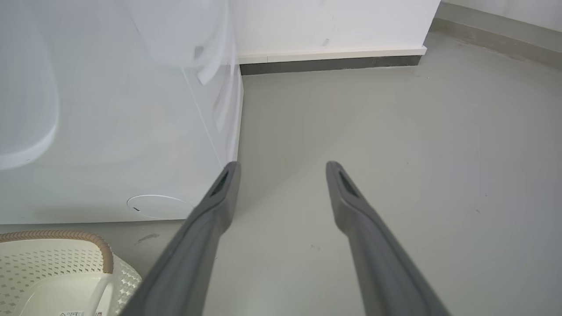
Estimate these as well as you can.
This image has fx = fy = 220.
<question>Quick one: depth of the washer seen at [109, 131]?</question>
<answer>Close to 9.6in.</answer>
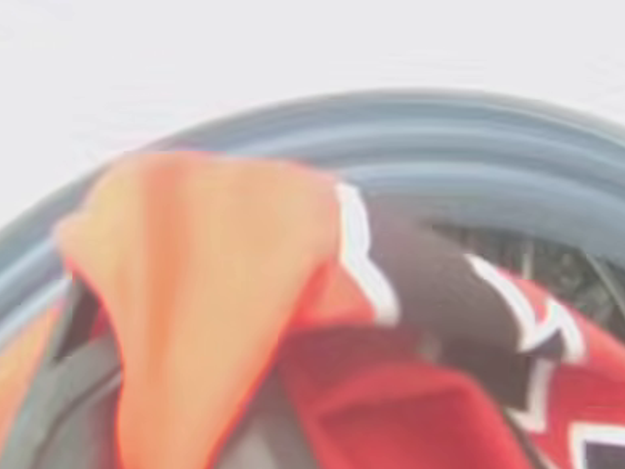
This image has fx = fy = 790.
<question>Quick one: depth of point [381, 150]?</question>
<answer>Close to 8.5in.</answer>
